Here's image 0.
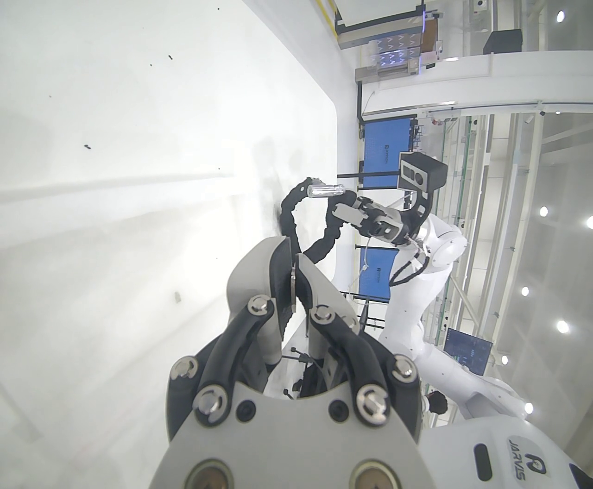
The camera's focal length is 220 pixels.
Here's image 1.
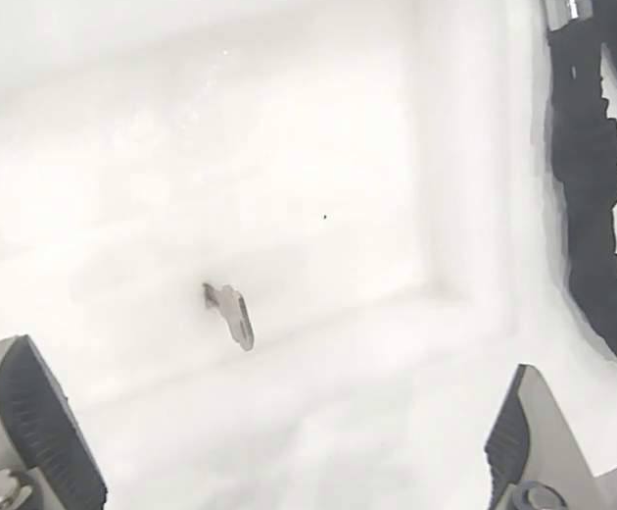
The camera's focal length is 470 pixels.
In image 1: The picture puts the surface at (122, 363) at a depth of 19 cm.
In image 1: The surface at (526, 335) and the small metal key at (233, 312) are 18 cm apart.
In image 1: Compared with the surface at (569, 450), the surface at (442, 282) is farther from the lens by 12 cm.
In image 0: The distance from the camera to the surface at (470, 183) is 420 cm.
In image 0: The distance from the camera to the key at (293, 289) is 13 cm.
